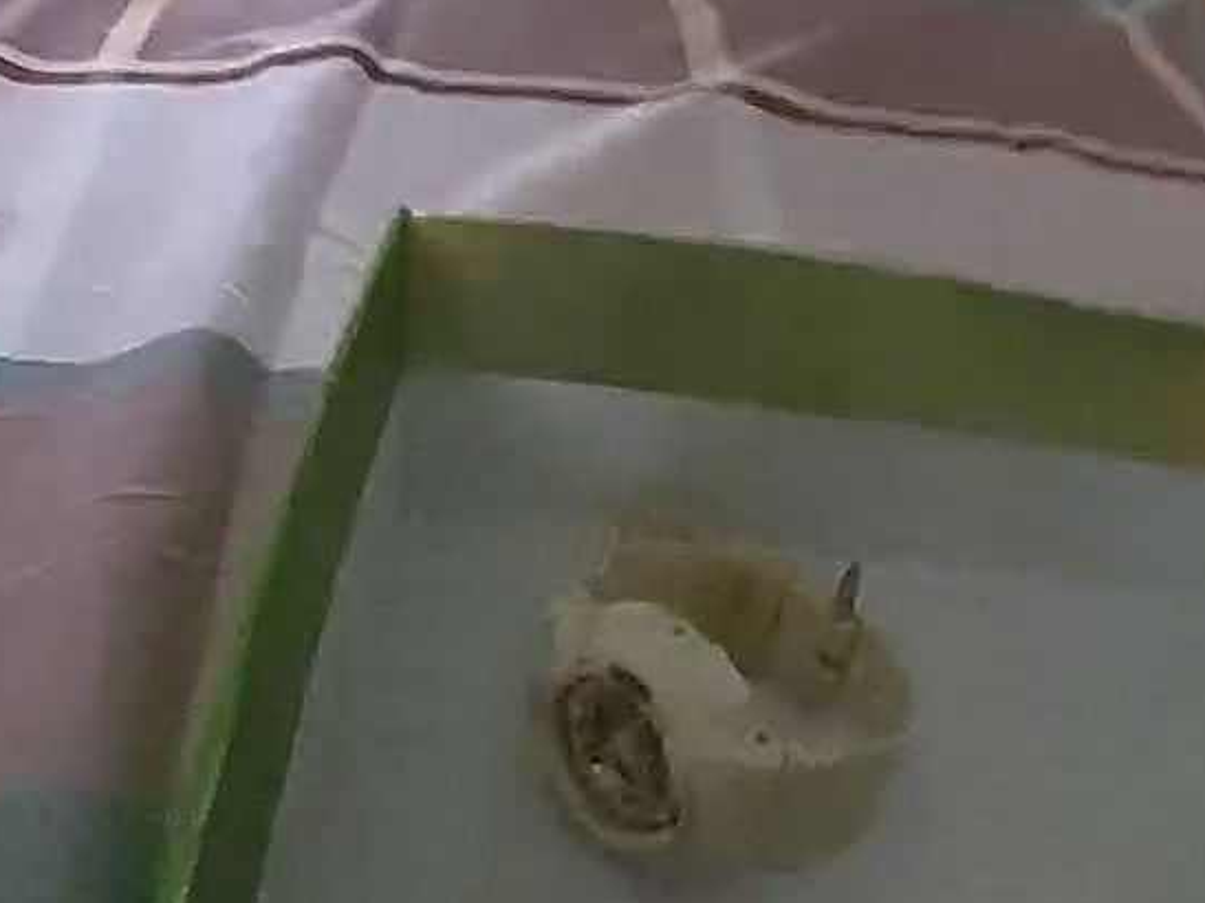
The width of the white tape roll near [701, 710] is 6 centimeters.
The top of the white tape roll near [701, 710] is 4 centimeters above the table.
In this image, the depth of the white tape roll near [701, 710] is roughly 20 centimeters.
